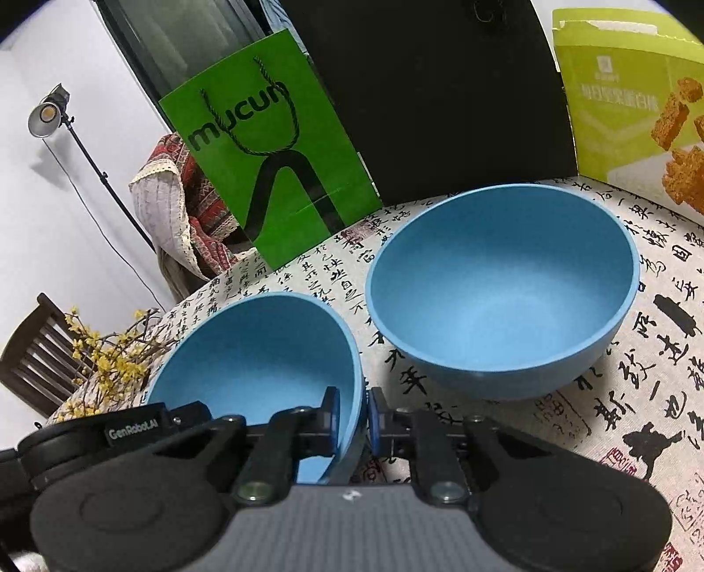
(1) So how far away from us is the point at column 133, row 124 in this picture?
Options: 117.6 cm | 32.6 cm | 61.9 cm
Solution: 117.6 cm
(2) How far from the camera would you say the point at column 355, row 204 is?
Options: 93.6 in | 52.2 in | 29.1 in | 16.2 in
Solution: 16.2 in
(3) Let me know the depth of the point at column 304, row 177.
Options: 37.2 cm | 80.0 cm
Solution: 37.2 cm
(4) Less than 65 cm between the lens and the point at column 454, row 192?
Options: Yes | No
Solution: Yes
